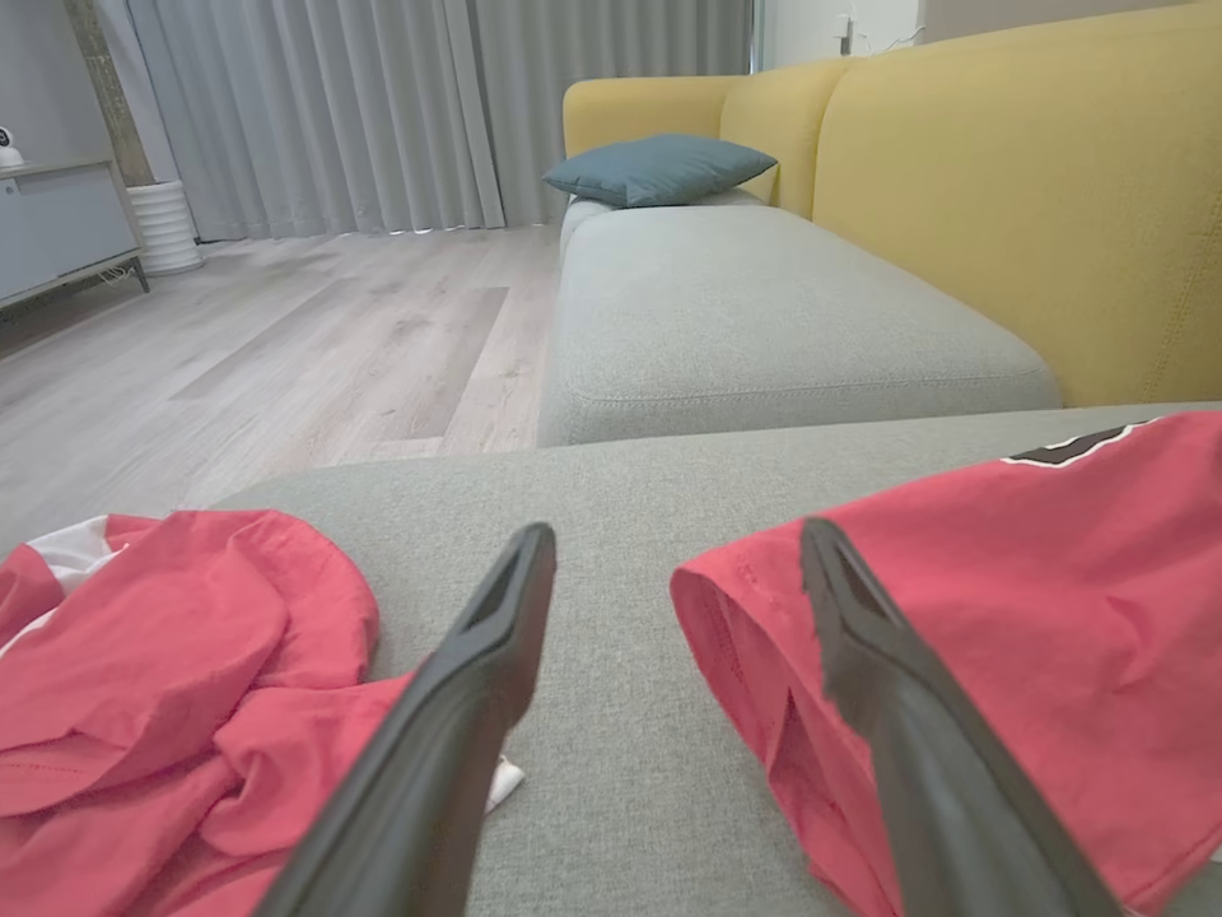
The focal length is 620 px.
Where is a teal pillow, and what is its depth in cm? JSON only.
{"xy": [666, 170], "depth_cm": 157.3}
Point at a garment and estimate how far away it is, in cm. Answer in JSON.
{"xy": [1186, 583], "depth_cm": 19.4}
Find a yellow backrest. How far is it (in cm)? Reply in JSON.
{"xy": [1169, 180], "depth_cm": 56.0}
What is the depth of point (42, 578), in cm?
26.1
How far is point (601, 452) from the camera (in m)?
0.44
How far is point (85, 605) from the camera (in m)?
0.26
